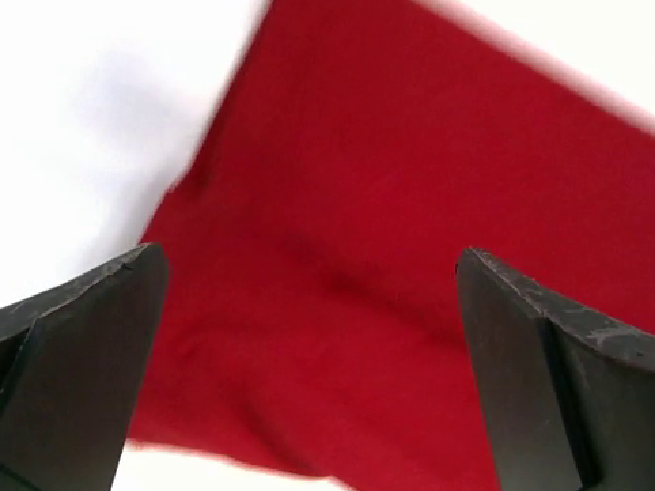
- Find the left/right offset of the red cloth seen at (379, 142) relative to the tips of the gripper. In inches, please.
- Right: 1.1 inches
- What depth does the camera see the red cloth at, in inches?
- About 9.6 inches
